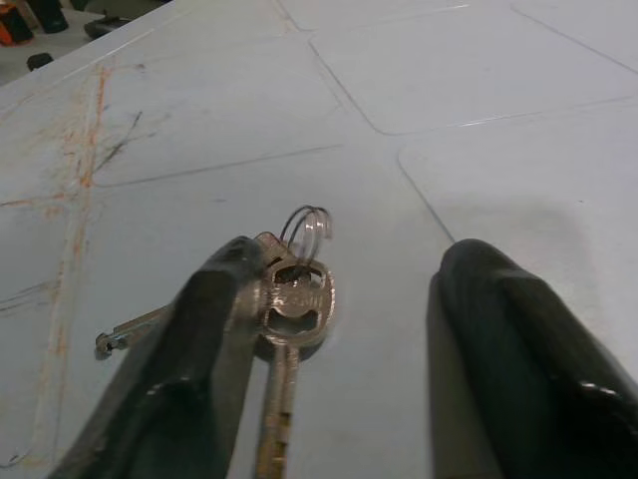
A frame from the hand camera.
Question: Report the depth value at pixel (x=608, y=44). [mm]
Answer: Roughly 183 mm.

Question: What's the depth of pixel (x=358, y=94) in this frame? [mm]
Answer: About 173 mm from the camera.

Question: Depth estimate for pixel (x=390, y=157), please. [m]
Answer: Looks like 0.142 m.

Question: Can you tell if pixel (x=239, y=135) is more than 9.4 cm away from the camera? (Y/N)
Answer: Y

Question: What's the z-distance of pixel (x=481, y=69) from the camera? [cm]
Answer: 17.8 cm, roughly.

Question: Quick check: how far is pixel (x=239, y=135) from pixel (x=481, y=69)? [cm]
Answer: It comes to 11.2 cm.

